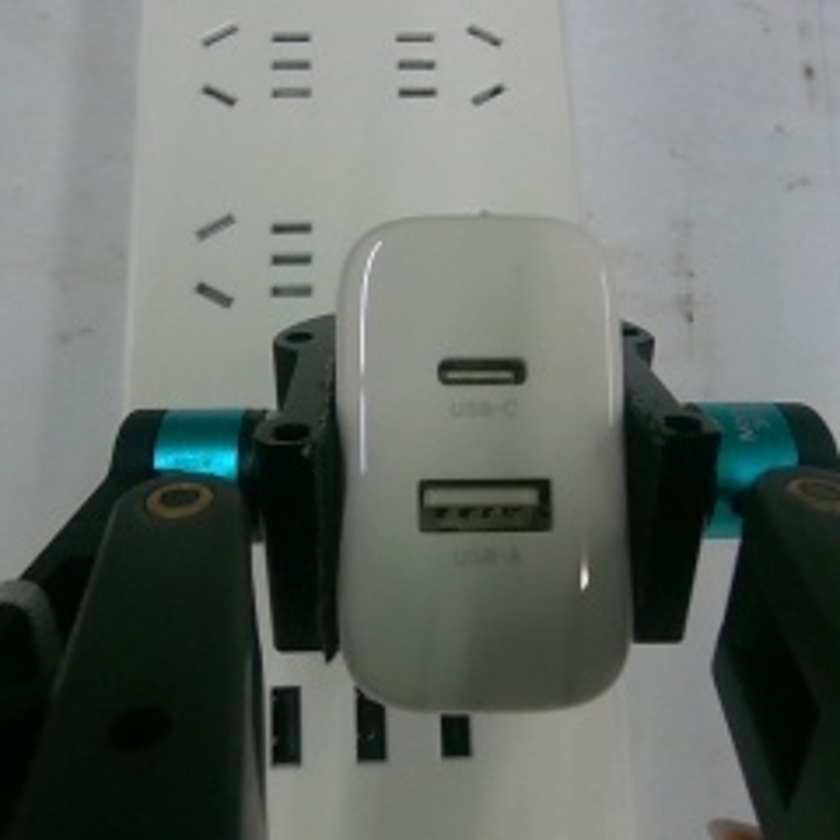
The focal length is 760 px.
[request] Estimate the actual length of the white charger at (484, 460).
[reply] Roughly 6.0 cm.
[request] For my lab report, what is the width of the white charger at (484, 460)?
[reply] Approximately 3.3 cm.
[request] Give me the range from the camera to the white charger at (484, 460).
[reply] I'd estimate 9.0 cm.
